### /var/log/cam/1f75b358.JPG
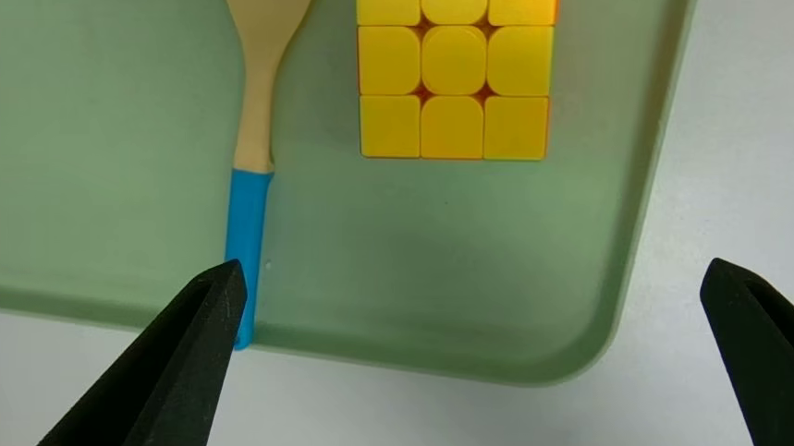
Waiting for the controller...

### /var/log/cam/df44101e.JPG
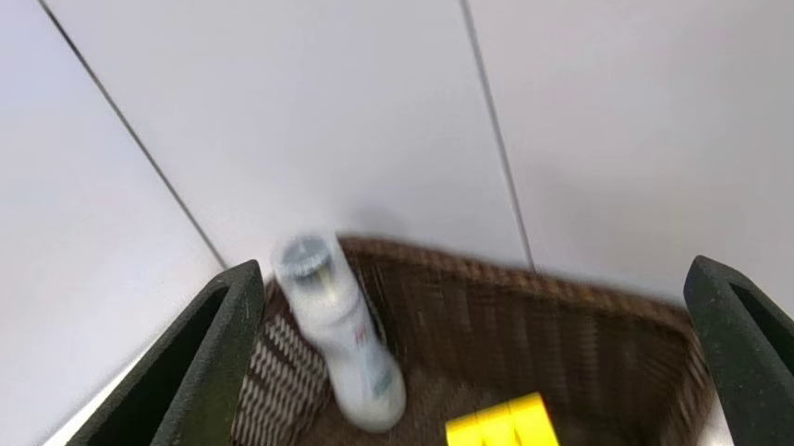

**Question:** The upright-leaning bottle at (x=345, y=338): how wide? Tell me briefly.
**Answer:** About 0.042 meters.

